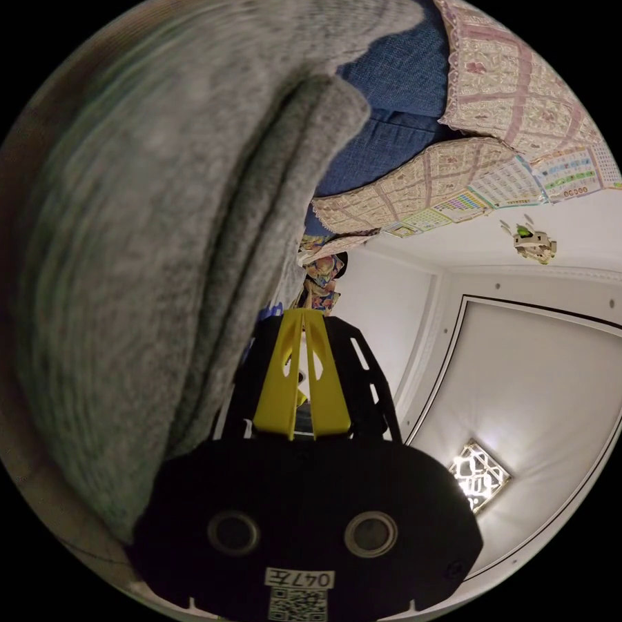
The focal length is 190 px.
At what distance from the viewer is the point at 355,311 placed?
4459 millimetres

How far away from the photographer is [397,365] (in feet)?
15.516

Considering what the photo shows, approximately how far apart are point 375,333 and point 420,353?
137.2 cm

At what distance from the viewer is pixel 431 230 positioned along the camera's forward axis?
2411mm

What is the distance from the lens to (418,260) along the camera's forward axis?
4114 millimetres

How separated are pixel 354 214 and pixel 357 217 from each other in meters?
0.079

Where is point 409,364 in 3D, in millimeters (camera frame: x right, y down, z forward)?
(2648, 1443, 4721)

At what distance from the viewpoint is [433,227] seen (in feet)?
7.553

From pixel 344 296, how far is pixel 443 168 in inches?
145.32

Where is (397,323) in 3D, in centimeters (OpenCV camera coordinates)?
(217.9, 30.7, 456.2)

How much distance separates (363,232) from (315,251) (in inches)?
23.09

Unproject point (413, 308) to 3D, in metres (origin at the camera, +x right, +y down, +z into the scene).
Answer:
(2.617, -0.056, 4.527)

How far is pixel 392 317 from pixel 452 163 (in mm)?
4187

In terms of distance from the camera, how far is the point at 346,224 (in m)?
1.474

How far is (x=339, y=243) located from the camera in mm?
2226

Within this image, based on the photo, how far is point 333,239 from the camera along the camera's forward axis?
6.833 feet

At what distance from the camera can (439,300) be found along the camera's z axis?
4268mm
